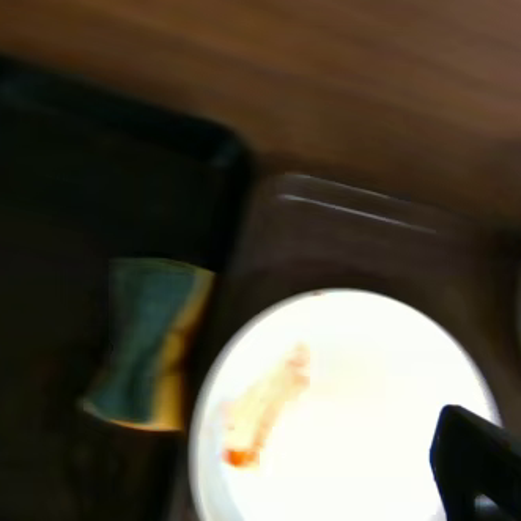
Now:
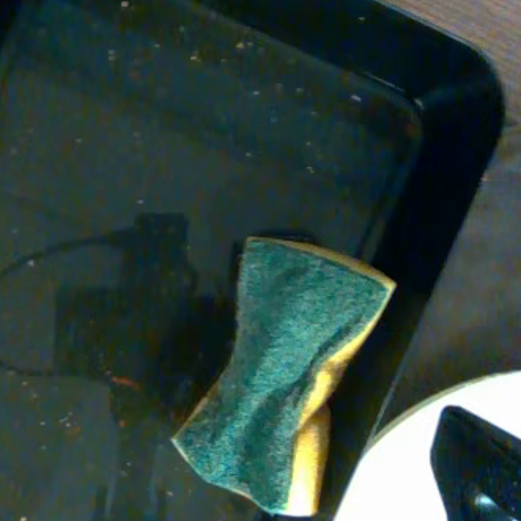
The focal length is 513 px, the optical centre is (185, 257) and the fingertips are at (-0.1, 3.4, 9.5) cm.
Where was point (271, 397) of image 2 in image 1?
[139, 354]
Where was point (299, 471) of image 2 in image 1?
[164, 401]
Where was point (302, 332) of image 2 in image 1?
[153, 310]
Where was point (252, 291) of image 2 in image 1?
[119, 291]
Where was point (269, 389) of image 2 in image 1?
[138, 350]
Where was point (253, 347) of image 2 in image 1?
[125, 326]
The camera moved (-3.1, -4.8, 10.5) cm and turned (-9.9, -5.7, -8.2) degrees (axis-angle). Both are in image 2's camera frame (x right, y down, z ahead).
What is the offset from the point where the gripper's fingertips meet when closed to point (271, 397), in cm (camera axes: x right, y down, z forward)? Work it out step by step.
In image 1: (139, 354)
Lens distortion: small
Without the rotation = (139, 354) rotated by (9.9, 5.7, 8.2) degrees = (184, 260)
Shift in y = 260 - 397 = -137 px
Pixels from centre = 260 - 257 = 3 px
Depth = (focal length * move down - pixels from centre * move ahead) / shift = (513 * (-4.8) - 3 * 10.5) / (-137) = (-2462.4 - 31.5) / (-137) = -2493.9 / (-137) = 18.2 cm
Right of the camera = (x - centre x) * depth / focal length = (271 - 185) * 18.2 / 513 = 3.1 cm
Down from the camera = (y - centre y) * depth / focal length = (397 - 257) * 18.2 / 513 = 5.0 cm
From the fingertips = (right, down, depth) - fingertips = (3.1, 5.0, 18.2) - (-0.1, 3.4, 9.5) = (3.2, 1.6, 8.7) cm
Is that point where the fingertips would close? no
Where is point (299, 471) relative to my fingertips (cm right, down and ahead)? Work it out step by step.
In image 1: (164, 401)
Lens distortion: small
Without the rotation = (164, 401) rotated by (9.9, 5.7, 8.2) degrees = (201, 308)
Shift in y = 308 - 471 = -163 px
Pixels from centre = 308 - 257 = 51 px
Depth = (focal length * move down - pixels from centre * move ahead) / shift = (513 * (-4.8) - 51 * 10.5) / (-163) = (-2462.4 - 535.5) / (-163) = -2997.9 / (-163) = 18.4 cm
Right of the camera = (x - centre x) * depth / focal length = (299 - 185) * 18.4 / 513 = 4.1 cm
Down from the camera = (y - centre y) * depth / focal length = (471 - 257) * 18.4 / 513 = 7.7 cm
From the fingertips = (right, down, depth) - fingertips = (4.1, 7.7, 18.4) - (-0.1, 3.4, 9.5) = (4.2, 4.3, 8.9) cm
Is that point where the fingertips would close? no
